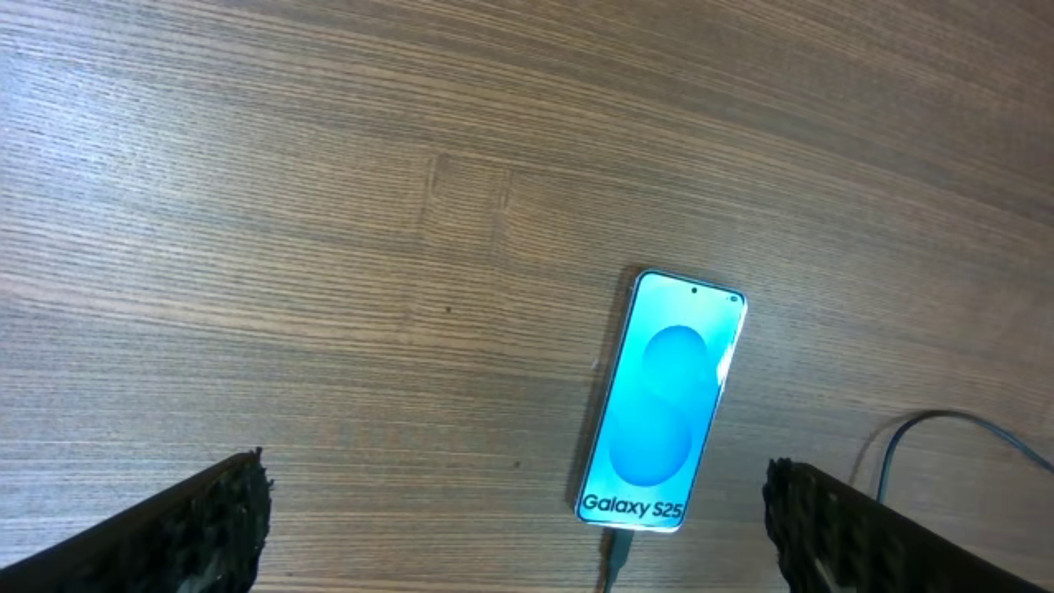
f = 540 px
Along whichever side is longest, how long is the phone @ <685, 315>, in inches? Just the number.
5.8
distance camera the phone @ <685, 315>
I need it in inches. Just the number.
11.6
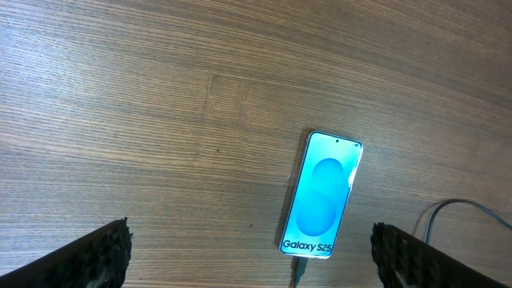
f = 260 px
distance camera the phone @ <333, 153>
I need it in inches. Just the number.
11.6
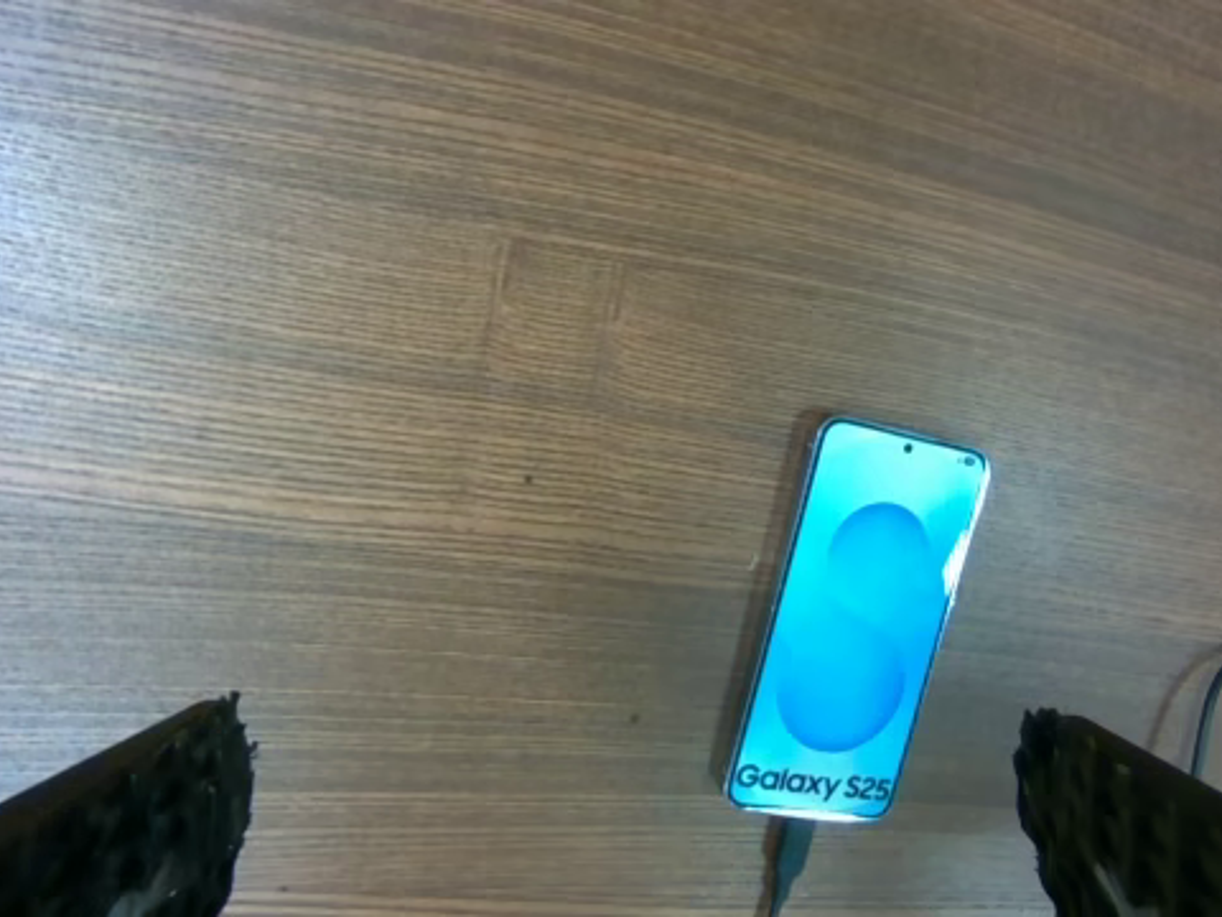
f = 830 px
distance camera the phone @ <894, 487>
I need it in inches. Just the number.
11.6
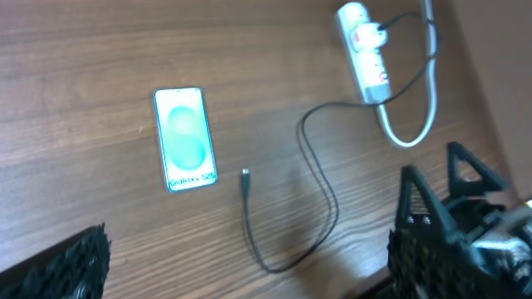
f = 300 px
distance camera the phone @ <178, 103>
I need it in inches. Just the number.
17.1
